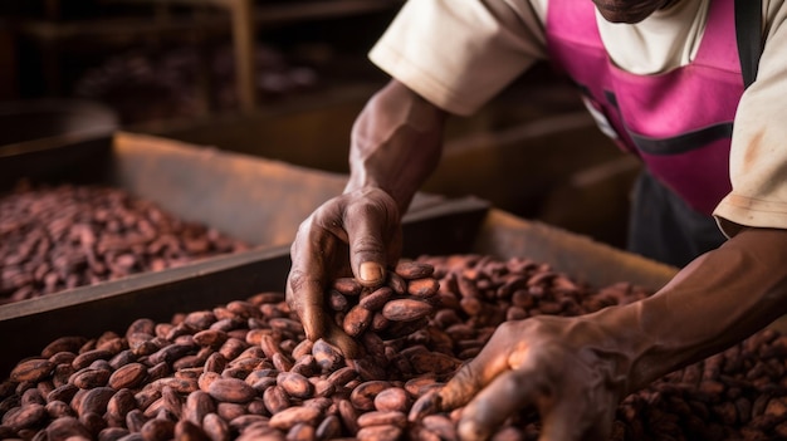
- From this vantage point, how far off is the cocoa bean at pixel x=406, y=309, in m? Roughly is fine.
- It's about 0.65 m away.
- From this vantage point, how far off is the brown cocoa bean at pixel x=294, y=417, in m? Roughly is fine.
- It's about 0.60 m away.
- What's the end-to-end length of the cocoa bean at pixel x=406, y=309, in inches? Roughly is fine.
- Probably 1 in.
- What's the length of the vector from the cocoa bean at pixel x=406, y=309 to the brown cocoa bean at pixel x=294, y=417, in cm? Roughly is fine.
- They're about 8 cm apart.
